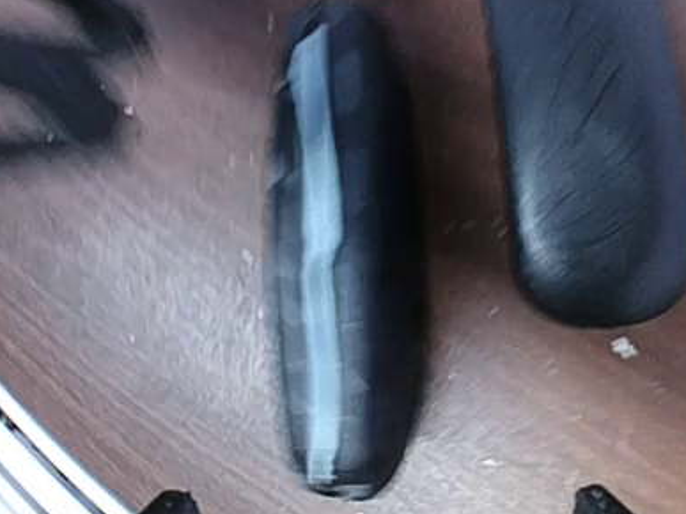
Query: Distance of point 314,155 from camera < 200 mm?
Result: yes
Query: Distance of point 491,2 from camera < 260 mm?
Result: yes
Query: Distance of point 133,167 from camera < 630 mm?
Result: yes
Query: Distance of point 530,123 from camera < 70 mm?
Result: no
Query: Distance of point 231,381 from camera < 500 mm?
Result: yes
